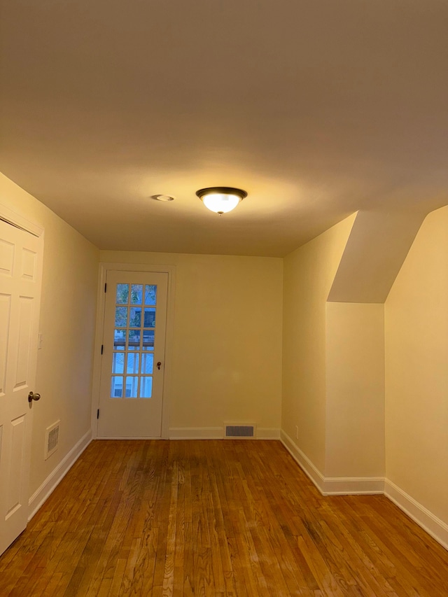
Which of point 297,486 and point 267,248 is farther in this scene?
point 267,248

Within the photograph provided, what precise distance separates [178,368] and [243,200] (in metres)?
2.95

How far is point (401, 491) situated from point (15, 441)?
3060mm

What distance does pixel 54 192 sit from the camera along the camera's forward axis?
2805mm

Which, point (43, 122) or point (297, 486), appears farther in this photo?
point (297, 486)

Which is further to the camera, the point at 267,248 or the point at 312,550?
the point at 267,248

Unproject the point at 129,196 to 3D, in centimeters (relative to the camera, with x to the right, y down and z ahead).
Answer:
(-67, -73, 286)

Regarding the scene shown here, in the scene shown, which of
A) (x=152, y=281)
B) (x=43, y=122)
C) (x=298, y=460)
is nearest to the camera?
(x=43, y=122)

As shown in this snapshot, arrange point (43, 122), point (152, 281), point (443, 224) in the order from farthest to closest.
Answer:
point (152, 281)
point (443, 224)
point (43, 122)

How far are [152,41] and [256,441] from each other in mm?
4756

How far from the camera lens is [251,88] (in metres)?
1.46

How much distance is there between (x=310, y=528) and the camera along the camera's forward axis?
3.01 meters

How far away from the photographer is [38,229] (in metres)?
2.89

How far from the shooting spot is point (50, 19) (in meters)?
1.14

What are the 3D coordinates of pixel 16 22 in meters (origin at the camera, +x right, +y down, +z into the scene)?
(-0.60, -0.79, 1.15)

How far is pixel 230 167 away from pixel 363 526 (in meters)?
2.80

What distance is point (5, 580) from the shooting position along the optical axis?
231 cm

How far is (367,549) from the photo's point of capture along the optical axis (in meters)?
2.76

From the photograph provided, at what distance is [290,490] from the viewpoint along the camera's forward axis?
368cm

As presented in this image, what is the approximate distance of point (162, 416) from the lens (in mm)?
5152

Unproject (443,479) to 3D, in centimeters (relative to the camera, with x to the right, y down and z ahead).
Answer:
(158, 130, 289)

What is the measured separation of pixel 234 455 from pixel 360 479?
147 cm

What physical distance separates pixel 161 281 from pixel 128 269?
0.45 meters
